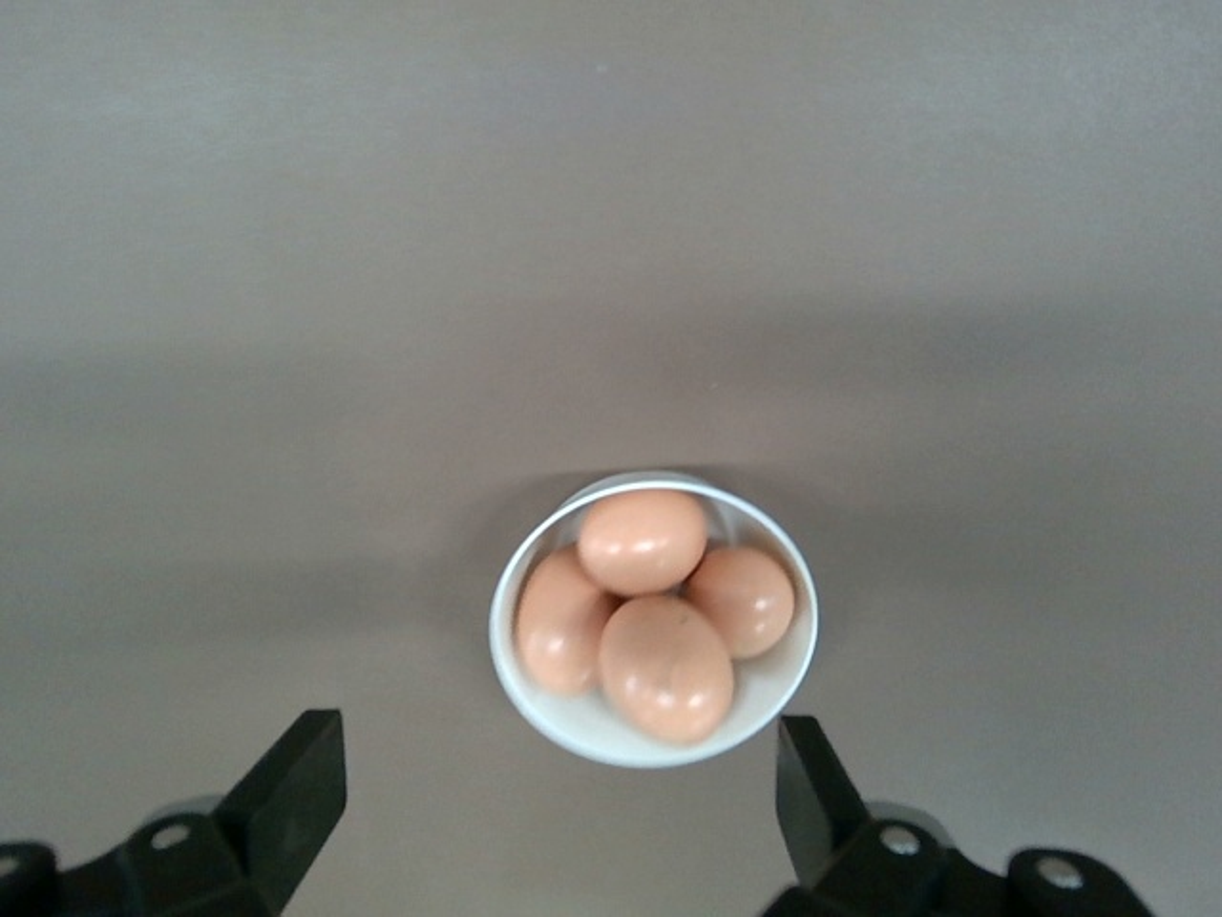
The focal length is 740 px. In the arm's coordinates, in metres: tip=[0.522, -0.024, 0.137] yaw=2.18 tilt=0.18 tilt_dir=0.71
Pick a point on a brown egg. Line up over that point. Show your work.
Brown egg: pixel (663, 660)
Spot straight below the gripper: (576, 547)
Error right in the picture ~ 0.028 m
Error up in the picture ~ -0.029 m
Picture right, in the arm's axes = (cos(yaw), sin(yaw)) = (cos(2.18), sin(2.18)) = (-0.572, 0.820)
Picture up, in the arm's axes = (-sin(yaw), cos(yaw)) = (-0.820, -0.572)
Move = error right * picture right + error up * picture up = 0.028 * (-0.572, 0.820) + (-0.029) * (-0.820, -0.572) = (0.008, 0.040) m
New position = tip + move = (0.522, -0.024) + (0.008, 0.040) = (0.530, 0.016) m
Length of the move = sqrt(0.008**2 + 0.040**2) = 0.041 m
Lined up before moving (within 0.02 m)? 0.041 >= 0.02, so no
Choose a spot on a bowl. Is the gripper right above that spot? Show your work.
Bowl: pixel (583, 725)
Spot straight below the gripper: (576, 547)
Error right in the picture ~ 0.000 m
Error up in the picture ~ -0.078 m
Picture right, in the arm's axes = (cos(yaw), sin(yaw)) = (cos(2.18), sin(2.18)) = (-0.572, 0.820)
Picture up, in the arm's axes = (-sin(yaw), cos(yaw)) = (-0.820, -0.572)
Move = error right * picture right + error up * picture up = 0.000 * (-0.572, 0.820) + (-0.078) * (-0.820, -0.572) = (0.064, 0.045) m
New position = tip + move = (0.522, -0.024) + (0.064, 0.045) = (0.586, 0.021) m
Length of the move = sqrt(0.064**2 + 0.045**2) = 0.078 m
Lined up (within 0.02 m)? 0.078 >= 0.02, so no
